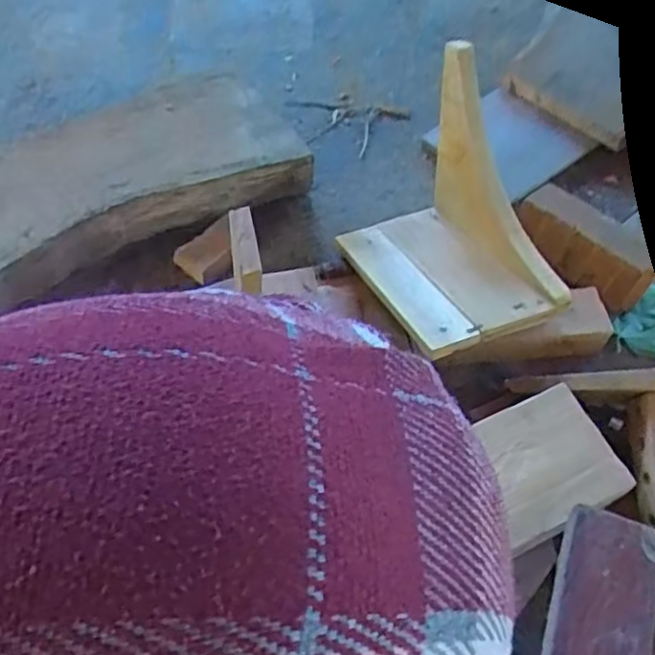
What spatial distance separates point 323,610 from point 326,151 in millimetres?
796

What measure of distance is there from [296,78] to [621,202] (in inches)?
18.13

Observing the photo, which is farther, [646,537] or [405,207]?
[405,207]

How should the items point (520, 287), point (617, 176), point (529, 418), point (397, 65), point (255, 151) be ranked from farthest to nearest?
point (397, 65) → point (617, 176) → point (255, 151) → point (520, 287) → point (529, 418)

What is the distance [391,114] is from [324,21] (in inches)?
10.12

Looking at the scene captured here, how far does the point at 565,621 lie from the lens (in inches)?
14.76

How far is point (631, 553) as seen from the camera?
15.60 inches

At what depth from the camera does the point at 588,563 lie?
1.284 ft

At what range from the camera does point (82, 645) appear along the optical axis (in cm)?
7.5

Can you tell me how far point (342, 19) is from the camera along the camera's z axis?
101.5 cm

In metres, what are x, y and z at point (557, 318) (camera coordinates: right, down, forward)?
(0.224, -0.009, 0.637)

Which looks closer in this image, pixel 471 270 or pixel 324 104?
pixel 471 270

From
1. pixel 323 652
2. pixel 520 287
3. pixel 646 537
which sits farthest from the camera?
pixel 520 287

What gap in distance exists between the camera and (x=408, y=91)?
35.62 inches

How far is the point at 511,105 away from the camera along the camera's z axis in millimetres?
859

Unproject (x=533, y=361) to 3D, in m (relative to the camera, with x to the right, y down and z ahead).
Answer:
(0.208, 0.034, 0.660)

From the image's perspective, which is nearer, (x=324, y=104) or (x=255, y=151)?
(x=255, y=151)

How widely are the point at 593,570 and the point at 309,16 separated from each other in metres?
0.90

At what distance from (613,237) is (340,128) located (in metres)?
0.37

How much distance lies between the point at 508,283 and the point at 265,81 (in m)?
0.45

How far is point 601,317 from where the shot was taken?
647 mm

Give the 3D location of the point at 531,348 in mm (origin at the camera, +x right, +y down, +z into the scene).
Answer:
(202, 20, 649)

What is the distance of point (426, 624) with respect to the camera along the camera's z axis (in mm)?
91
